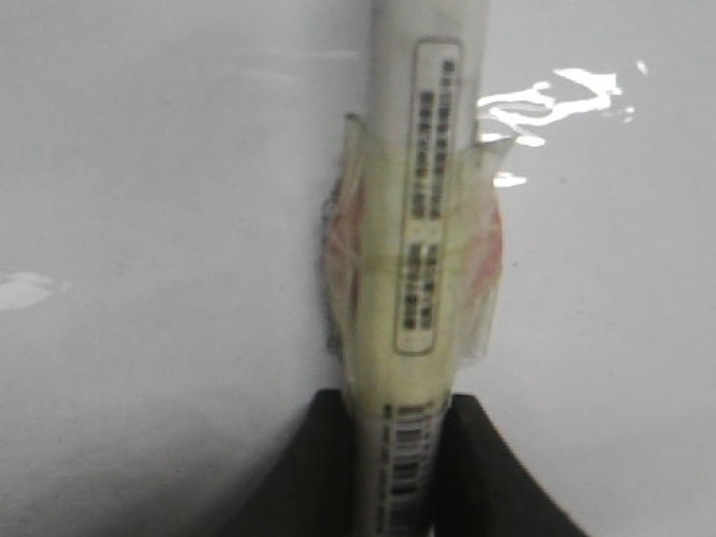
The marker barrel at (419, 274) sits 4 inches from the camera.
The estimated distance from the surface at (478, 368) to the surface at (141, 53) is 3 inches.
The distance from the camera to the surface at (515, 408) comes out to 5 inches.
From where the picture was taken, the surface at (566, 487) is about 5 inches away.
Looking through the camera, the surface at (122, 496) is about 5 inches away.
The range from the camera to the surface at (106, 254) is 5 inches.
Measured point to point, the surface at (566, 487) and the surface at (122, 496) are 3 inches apart.
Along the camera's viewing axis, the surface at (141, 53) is 4 inches out.
